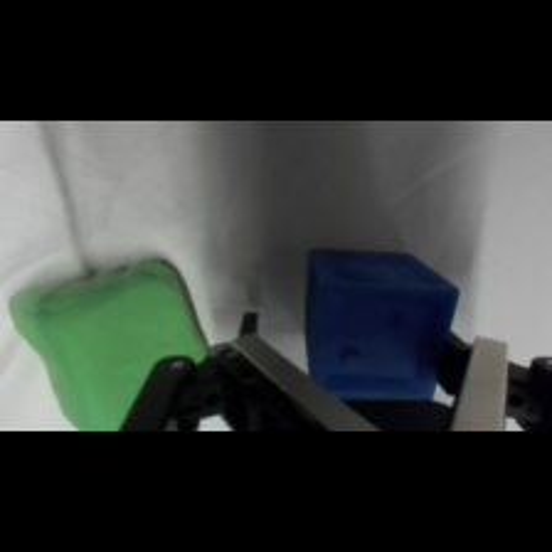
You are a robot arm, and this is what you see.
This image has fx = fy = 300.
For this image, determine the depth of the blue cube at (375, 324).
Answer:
About 11.5cm.
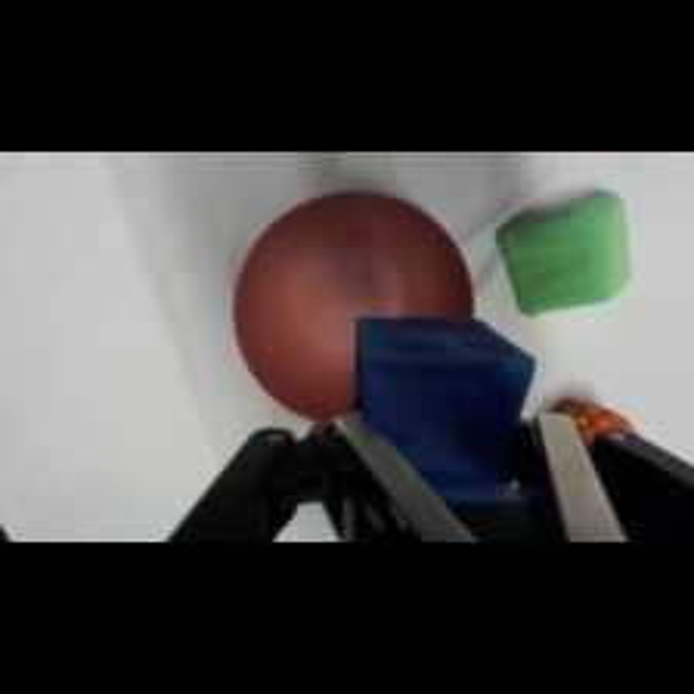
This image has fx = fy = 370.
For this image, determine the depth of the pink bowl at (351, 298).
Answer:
About 32.3cm.
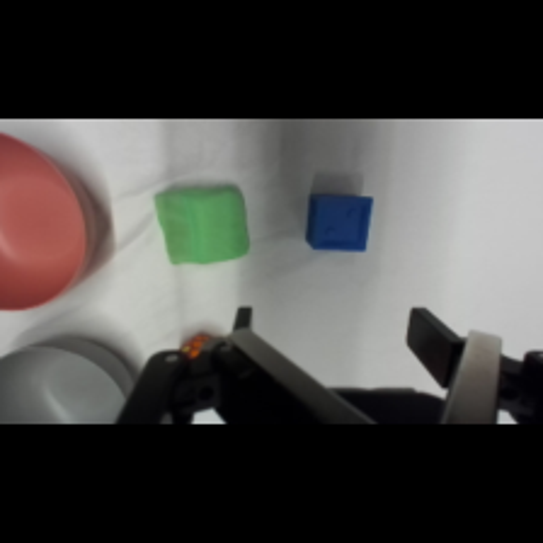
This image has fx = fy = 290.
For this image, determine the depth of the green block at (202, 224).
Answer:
About 30.0cm.
